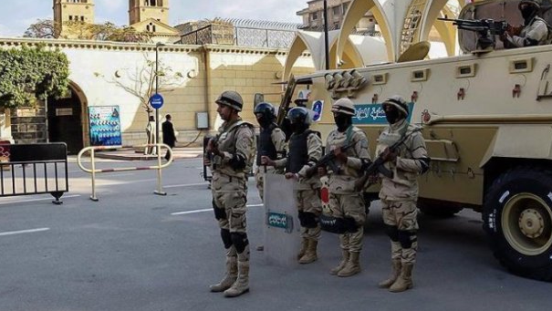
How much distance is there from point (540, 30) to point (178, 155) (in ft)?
64.0

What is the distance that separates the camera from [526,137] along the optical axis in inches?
229

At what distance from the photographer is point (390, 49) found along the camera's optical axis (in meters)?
26.5

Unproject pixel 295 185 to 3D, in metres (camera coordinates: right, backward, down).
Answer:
(0.19, -6.21, 0.30)

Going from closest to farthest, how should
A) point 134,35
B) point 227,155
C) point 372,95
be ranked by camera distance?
point 227,155
point 372,95
point 134,35

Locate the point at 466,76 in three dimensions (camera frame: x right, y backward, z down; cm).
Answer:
(203, -655, -84)

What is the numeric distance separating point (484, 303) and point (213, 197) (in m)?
2.48

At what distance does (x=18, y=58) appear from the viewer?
2508cm

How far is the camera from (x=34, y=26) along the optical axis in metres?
62.6

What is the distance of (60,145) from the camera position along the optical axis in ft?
37.8

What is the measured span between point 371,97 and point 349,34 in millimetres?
21681

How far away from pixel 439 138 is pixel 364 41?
25.3 m

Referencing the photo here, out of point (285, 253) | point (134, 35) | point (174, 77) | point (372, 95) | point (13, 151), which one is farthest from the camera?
point (134, 35)

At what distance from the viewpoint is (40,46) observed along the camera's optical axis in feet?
87.1

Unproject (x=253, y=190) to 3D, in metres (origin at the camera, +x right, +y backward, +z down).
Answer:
(-0.47, -12.69, 0.71)

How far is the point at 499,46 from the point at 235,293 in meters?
3.65

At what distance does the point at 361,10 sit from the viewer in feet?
89.0

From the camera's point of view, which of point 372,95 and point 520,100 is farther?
point 372,95

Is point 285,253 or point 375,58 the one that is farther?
point 375,58

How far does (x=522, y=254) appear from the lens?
228 inches

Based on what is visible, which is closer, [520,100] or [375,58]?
[520,100]

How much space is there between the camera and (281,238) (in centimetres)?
636

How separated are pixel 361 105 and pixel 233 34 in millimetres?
26178
